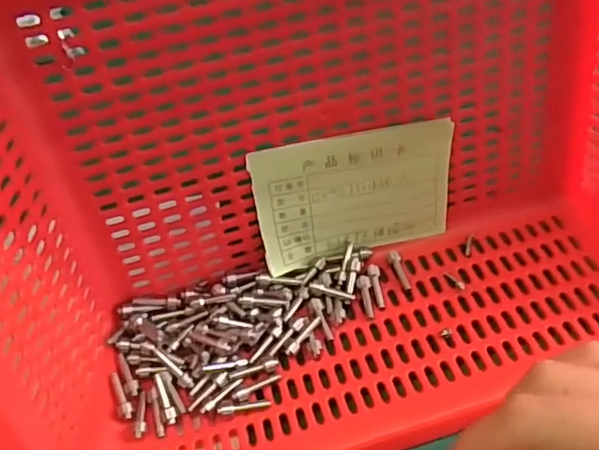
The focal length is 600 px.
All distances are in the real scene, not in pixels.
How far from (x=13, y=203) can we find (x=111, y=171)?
4.7 cm

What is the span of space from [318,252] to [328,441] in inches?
3.67

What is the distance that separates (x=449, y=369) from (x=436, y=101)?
0.122 meters

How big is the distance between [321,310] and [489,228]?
100 mm

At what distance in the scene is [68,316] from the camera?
25.2 centimetres

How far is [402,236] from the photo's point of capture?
311mm

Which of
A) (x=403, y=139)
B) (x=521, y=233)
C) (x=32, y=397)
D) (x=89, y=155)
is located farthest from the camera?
(x=521, y=233)

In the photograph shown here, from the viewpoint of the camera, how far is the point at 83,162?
25.3cm

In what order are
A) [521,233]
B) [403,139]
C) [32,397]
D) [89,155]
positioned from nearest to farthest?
[32,397] < [89,155] < [403,139] < [521,233]

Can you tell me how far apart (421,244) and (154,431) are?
158 mm

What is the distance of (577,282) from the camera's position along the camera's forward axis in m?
0.289

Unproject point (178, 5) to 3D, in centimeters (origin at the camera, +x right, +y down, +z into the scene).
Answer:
(-4.6, -8.3, 22.8)

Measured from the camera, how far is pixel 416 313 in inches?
11.39

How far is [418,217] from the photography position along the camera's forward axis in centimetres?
30.7

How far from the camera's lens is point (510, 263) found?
301mm

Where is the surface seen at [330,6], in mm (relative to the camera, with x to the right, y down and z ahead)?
(13, -88, 244)

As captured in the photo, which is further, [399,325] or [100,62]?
[399,325]

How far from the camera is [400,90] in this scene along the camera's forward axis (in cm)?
27.3

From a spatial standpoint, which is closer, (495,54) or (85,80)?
(85,80)

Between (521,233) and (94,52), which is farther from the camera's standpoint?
(521,233)

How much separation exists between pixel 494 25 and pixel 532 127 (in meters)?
0.059

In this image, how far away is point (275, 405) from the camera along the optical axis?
266 mm

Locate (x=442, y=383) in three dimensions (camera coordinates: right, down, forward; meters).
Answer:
(0.062, 0.069, 0.264)
